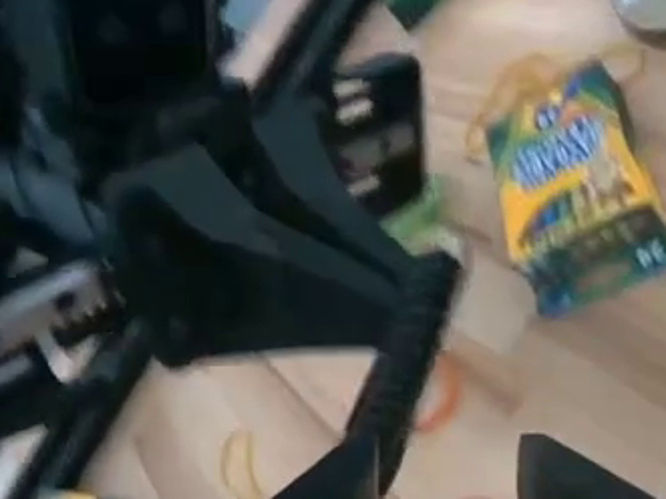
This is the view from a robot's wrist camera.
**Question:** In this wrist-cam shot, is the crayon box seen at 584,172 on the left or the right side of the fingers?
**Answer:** right

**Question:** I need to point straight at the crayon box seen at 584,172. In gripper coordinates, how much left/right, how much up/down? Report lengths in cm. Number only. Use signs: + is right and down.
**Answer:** (8.1, -2.4)

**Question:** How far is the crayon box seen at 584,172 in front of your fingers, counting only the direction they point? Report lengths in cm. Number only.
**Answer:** 23.3

